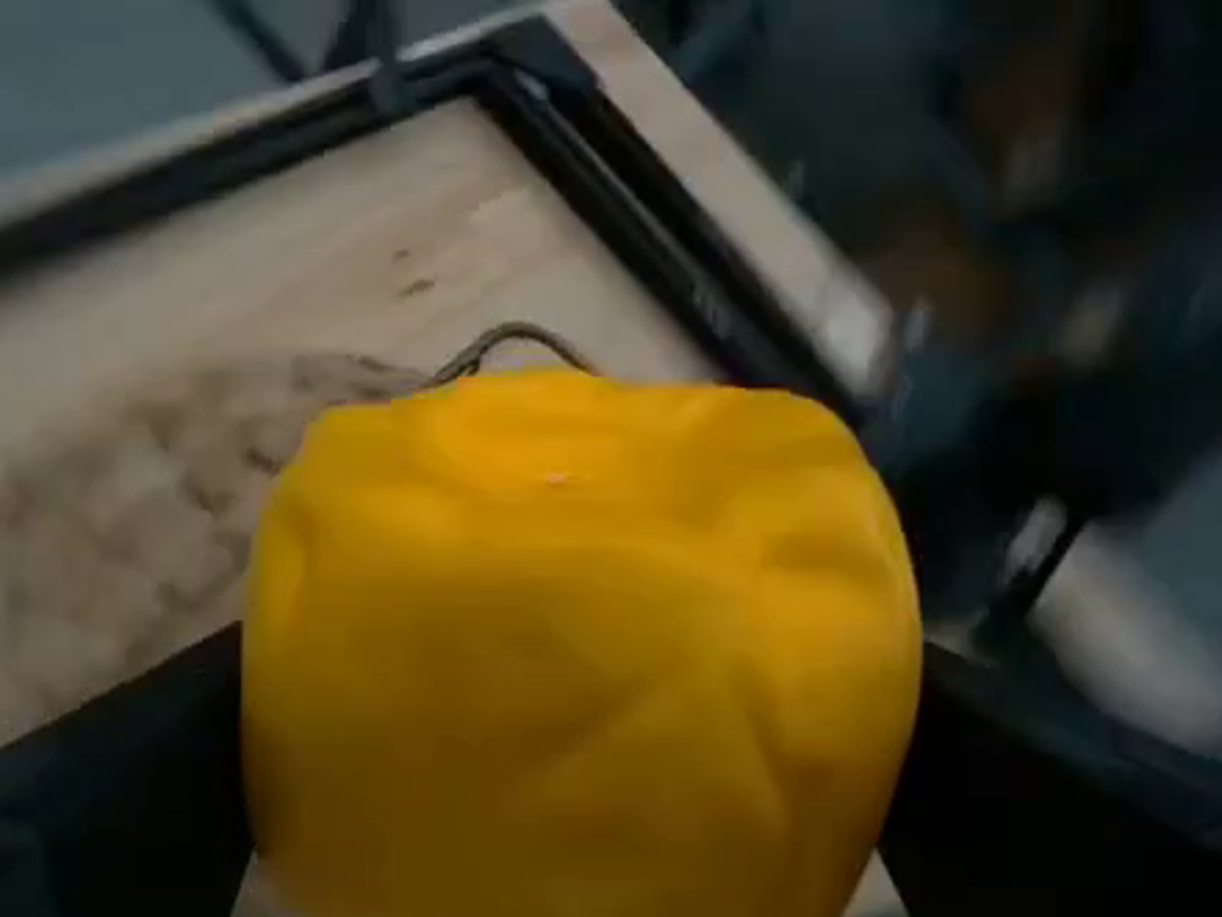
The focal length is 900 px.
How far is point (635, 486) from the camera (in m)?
0.089
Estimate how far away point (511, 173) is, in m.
0.506
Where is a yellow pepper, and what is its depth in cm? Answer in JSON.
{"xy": [586, 633], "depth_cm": 7.6}
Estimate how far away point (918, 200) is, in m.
2.151
